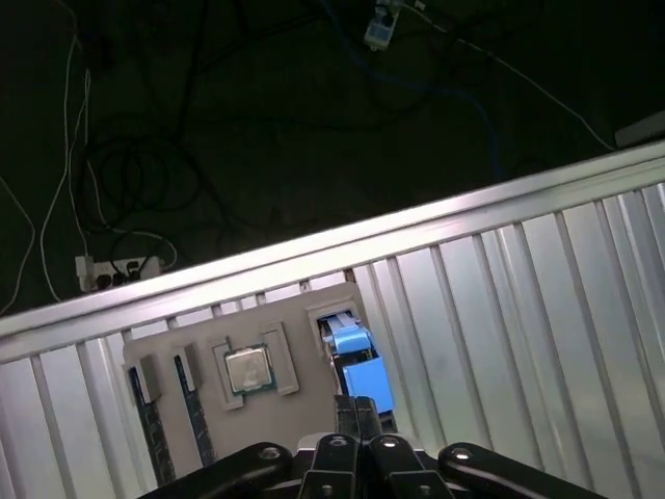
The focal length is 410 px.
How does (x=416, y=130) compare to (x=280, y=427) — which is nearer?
(x=280, y=427)

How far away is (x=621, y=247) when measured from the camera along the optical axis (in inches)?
14.73

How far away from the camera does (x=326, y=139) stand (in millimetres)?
1199

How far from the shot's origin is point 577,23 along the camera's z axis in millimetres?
1245

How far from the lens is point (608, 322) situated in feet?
1.220

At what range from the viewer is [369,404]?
152 mm

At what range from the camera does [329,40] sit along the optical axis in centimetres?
120.2

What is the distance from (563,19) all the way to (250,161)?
104.7 centimetres

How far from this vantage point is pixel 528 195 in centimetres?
37.1

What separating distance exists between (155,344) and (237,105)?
992mm

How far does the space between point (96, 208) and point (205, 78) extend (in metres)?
0.491

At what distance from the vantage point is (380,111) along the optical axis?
1.209 m

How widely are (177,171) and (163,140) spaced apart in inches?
3.79

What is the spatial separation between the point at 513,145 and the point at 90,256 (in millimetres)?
1288

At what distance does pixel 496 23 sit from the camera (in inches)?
48.37

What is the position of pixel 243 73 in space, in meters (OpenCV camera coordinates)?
(-0.258, -0.528, 1.188)

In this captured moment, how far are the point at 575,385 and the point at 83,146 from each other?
1317 mm

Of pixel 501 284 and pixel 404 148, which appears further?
pixel 404 148

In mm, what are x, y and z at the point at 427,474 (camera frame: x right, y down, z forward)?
(22, 50, 92)

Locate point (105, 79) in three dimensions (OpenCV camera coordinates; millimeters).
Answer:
(-659, -509, 1180)

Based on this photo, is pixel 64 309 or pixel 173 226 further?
pixel 173 226
